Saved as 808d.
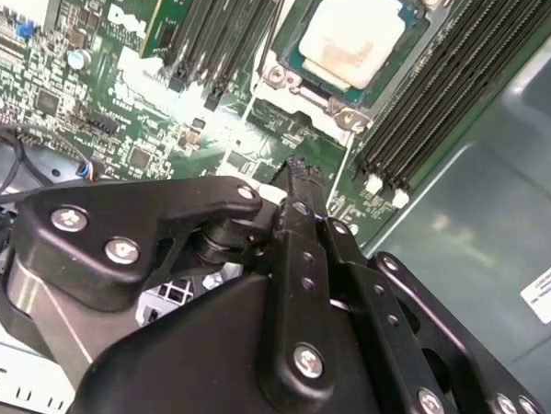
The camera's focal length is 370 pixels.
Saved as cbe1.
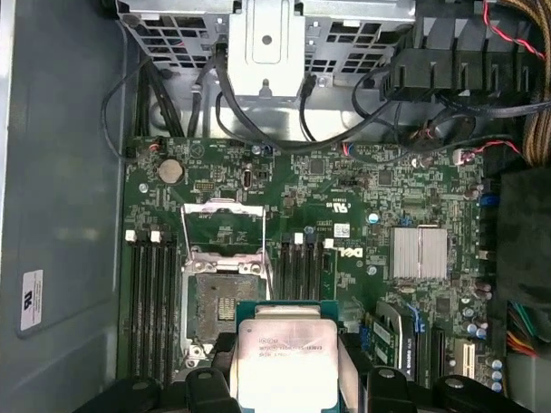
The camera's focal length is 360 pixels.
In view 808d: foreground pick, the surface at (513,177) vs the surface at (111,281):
the surface at (111,281)
